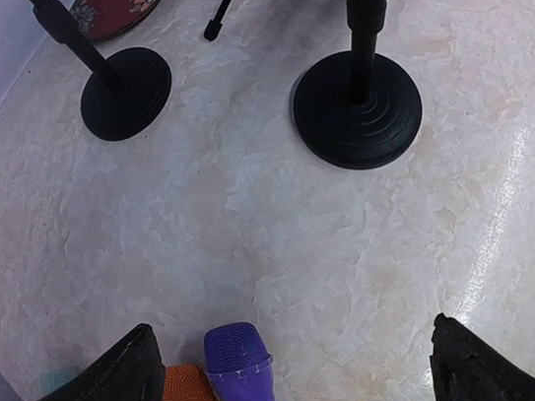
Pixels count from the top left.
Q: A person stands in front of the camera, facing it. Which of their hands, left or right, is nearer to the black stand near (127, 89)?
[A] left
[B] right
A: B
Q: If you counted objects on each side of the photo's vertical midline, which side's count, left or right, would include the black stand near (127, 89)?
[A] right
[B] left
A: B
